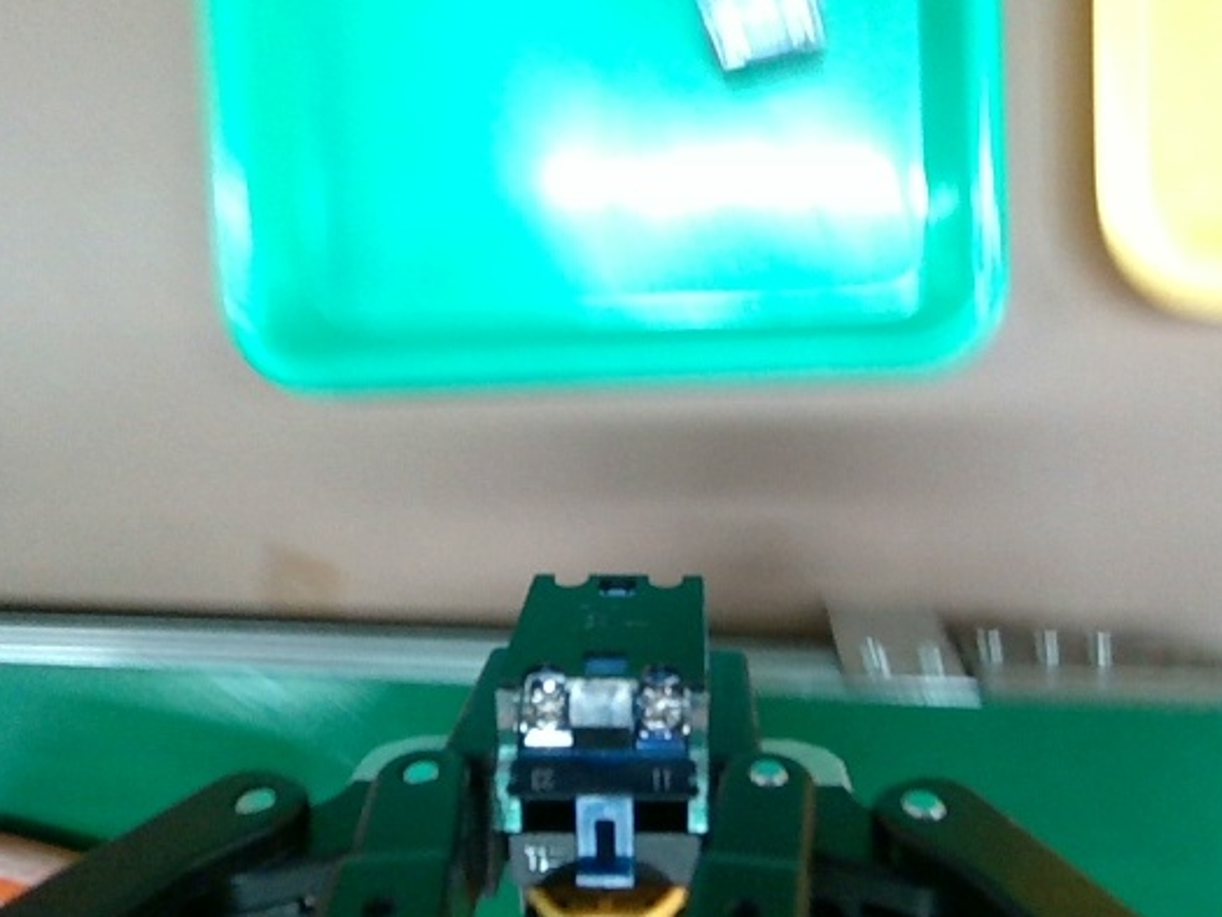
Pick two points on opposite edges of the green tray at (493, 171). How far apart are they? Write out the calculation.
Actual span ≈ 25.0 cm
Opposite edges: (211, 104), (1002, 87)
Apparent span = √((1002 - 211)² + (104 - 87)²) = 791 px
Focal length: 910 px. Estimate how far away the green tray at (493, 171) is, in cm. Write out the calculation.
Depth = focal length × actual span / apparent span = 910 × 25.0 / 791 = 28.8 cm
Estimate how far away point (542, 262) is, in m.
0.308
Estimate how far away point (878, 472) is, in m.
0.302
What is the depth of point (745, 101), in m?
0.296
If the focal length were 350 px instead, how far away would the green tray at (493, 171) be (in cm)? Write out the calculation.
Depth = focal length × actual span / apparent span = 350 × 25.0 / 791 = 11.1 cm
